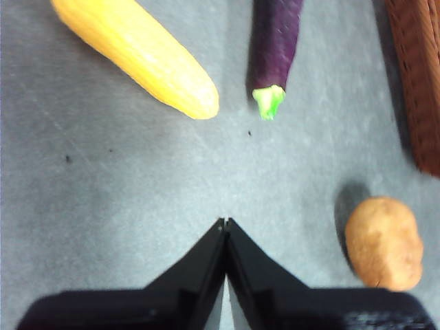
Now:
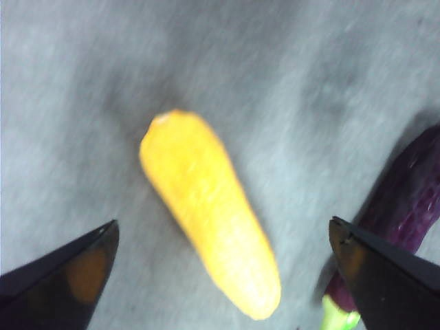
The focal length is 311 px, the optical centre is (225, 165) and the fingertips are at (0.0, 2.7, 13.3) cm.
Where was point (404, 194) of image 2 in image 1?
out of view
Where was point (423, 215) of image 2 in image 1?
[289, 3]
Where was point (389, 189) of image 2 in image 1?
[261, 2]
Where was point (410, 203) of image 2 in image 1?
out of view
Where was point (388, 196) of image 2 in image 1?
[262, 6]
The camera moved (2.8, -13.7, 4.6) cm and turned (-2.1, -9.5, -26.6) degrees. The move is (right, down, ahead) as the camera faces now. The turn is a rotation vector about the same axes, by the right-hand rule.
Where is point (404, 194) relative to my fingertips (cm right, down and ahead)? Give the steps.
Same point in image 1: out of view, so can't triangulate
Estimated depth ~ 21.3 cm
Right of the camera = (x - centre x) * depth / focal length = (404 - 225) * 21.3 / 311 = 12.3 cm
Down from the camera = (y - centre y) * depth / focal length = (194 - 165) * 21.3 / 311 = 2.0 cm
From the fingertips = (right, down, depth) - fingertips = (12.3, 2.0, 21.3) - (0.0, 2.7, 13.3) = (12.3, -0.7, 8.0) cm
Is that point where the fingertips would close? no
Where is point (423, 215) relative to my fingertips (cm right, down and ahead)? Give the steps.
Same point in image 1: (289, 3)
Lens distortion: small
Without the rotation = (289, 3) rotated by (2.1, 9.5, 26.6) degrees = (421, 39)
Parallax in y = 39 - 215 = -176 px
Pixels from centre = 39 - 165 = -126 px
Depth = (focal length * move down - pixels from centre * move ahead) / parallax = (311 * (-13.7) - (-126) * 4.6) / (-176) = (-4260.7 - (-579.6)) / (-176) = -3681.1 / (-176) = 20.9 cm
Right of the camera = (x - centre x) * depth / focal length = (423 - 225) * 20.9 / 311 = 13.3 cm
Down from the camera = (y - centre y) * depth / focal length = (215 - 165) * 20.9 / 311 = 3.4 cm
From the fingertips = (right, down, depth) - fingertips = (13.3, 3.4, 20.9) - (0.0, 2.7, 13.3) = (13.3, 0.7, 7.6) cm
Is that point where the fingertips would close? no
